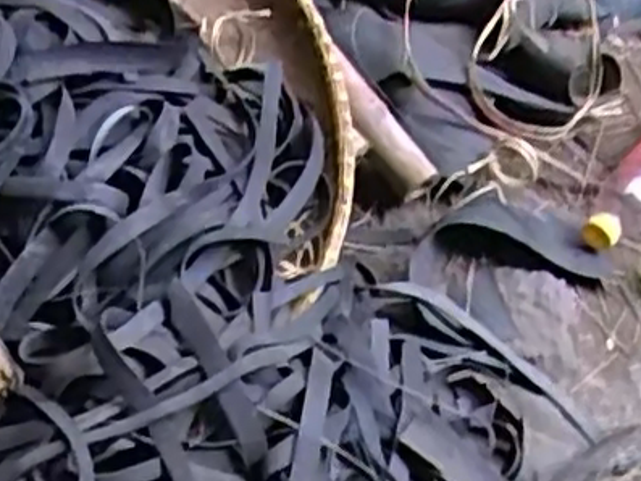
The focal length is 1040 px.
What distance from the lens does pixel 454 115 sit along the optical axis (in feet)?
2.890

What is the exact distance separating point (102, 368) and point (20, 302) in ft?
0.299

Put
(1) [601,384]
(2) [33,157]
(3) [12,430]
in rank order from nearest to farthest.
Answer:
(3) [12,430], (2) [33,157], (1) [601,384]

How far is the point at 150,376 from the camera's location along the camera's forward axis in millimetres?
642

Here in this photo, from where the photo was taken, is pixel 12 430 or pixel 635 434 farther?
pixel 635 434

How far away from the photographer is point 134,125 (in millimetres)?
736

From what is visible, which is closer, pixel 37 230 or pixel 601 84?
pixel 37 230

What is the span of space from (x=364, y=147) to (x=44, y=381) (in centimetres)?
34.3

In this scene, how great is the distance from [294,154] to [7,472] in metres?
0.294

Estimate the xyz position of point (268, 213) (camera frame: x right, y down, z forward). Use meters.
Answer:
(-0.036, -0.019, 0.725)

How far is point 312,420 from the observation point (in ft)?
2.123

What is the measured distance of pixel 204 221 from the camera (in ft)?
2.269

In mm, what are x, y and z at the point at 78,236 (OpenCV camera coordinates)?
(-159, -3, 682)

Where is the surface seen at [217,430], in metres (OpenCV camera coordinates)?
(-0.063, 0.115, 0.635)

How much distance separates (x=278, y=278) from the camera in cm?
71.5

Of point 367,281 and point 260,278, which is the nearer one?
point 260,278

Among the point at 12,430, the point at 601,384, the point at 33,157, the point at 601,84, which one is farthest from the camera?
the point at 601,84

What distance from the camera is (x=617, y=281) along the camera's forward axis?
2.787ft

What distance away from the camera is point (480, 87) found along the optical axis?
920 millimetres

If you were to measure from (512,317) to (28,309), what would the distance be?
1.185ft

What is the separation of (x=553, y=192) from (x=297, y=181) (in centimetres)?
27.1

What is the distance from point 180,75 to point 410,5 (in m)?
0.256

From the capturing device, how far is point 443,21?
0.968m
